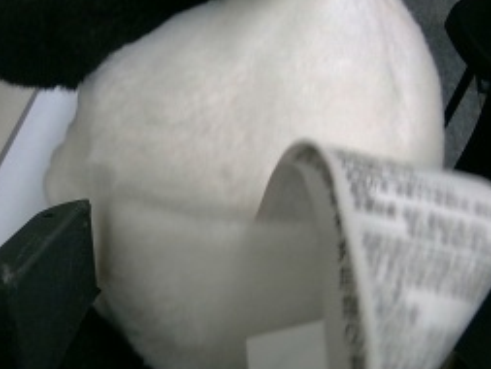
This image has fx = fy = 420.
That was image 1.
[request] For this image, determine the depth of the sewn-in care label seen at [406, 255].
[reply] 6.7 cm
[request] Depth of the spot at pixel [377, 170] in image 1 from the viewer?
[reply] 7.1 cm
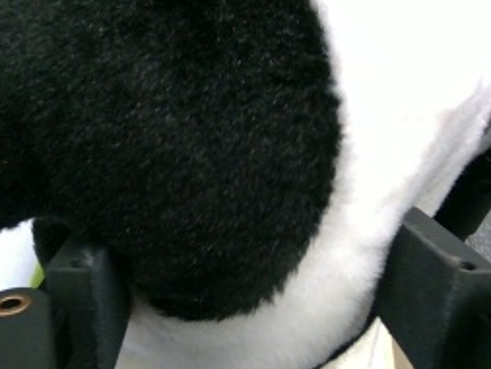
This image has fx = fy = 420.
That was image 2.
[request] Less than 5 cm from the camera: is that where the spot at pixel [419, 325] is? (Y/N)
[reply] N
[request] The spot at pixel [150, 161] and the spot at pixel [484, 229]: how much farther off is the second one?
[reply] 107.6 cm
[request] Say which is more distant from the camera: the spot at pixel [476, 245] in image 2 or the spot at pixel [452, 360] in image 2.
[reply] The spot at pixel [476, 245] in image 2
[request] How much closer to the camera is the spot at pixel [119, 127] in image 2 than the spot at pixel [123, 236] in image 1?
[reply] 3.7 cm
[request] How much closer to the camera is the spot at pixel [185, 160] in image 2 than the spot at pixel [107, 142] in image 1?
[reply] 4.9 cm
